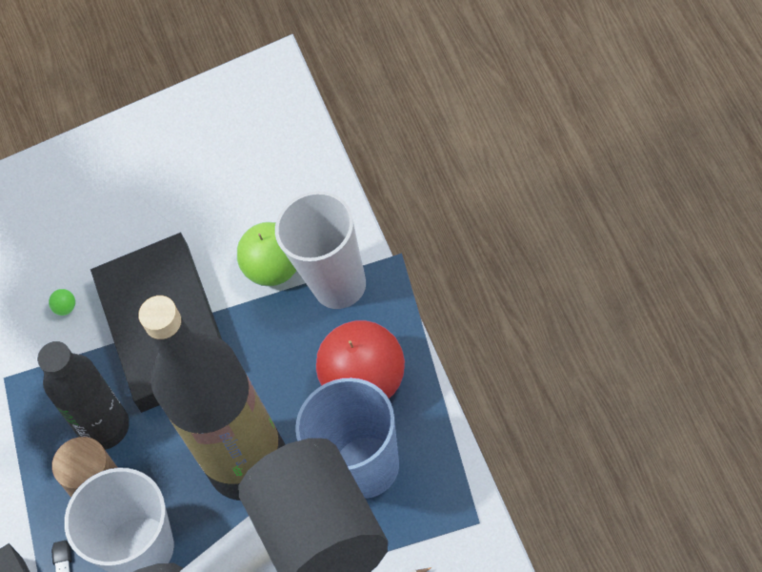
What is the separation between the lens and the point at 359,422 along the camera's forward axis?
6.528 ft

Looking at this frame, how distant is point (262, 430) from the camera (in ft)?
6.344

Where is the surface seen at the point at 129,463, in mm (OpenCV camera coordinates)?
(-232, 164, 2047)

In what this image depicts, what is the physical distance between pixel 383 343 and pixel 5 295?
0.411 m

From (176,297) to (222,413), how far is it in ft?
0.845

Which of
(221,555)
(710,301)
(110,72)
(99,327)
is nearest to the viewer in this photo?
(221,555)

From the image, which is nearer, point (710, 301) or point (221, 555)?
point (221, 555)

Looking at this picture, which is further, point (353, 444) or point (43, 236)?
point (43, 236)

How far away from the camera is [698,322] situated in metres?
2.861

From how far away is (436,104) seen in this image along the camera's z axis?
3.092 m

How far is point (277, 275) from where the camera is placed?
2.069 metres

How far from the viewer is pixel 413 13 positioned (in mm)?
3171

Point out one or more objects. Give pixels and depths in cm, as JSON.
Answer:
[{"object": "bottle", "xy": [82, 395], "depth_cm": 196.7}]

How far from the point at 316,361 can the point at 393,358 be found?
0.072 m

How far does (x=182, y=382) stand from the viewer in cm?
182.3

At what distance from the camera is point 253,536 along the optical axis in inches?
61.48

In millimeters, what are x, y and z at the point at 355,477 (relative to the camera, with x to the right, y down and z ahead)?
(-22, 165, 1920)

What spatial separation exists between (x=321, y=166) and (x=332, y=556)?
2.349 feet
